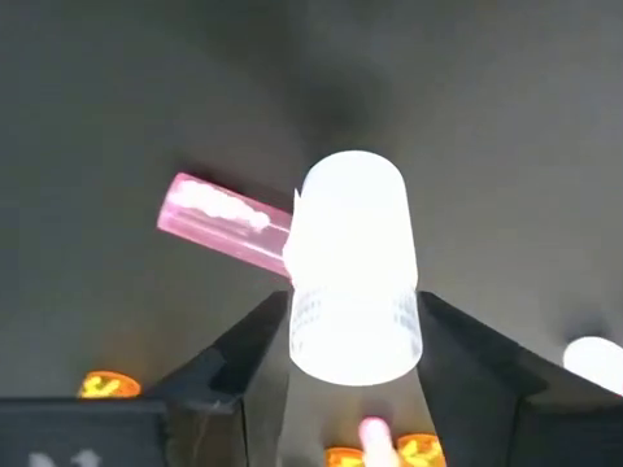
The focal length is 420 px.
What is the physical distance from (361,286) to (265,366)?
35 millimetres

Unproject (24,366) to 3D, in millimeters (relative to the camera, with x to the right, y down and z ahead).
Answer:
(-211, 98, 306)

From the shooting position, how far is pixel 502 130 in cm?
13.8

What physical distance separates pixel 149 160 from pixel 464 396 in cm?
13.4

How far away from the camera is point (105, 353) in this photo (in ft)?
0.92

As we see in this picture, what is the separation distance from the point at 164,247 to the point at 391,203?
12.0 centimetres

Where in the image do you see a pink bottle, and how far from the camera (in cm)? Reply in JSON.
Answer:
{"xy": [225, 221], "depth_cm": 15.5}

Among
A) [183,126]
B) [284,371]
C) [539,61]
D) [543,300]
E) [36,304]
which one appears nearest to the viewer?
[284,371]

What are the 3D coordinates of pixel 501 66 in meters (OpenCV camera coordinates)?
(0.056, -0.049, 0.123)

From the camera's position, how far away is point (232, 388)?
6.0 centimetres

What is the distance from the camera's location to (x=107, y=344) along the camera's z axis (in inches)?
10.67

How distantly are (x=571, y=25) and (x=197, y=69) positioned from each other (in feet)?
0.35

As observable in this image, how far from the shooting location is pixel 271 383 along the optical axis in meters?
0.08

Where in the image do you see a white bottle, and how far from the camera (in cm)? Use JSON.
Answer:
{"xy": [352, 266], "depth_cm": 10.1}

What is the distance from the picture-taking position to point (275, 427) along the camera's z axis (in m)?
0.08

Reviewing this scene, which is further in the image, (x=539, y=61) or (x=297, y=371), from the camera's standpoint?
(x=297, y=371)

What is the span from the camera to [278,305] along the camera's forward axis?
0.317 feet

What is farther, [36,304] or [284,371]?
[36,304]

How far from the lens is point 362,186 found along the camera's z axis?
0.389 feet
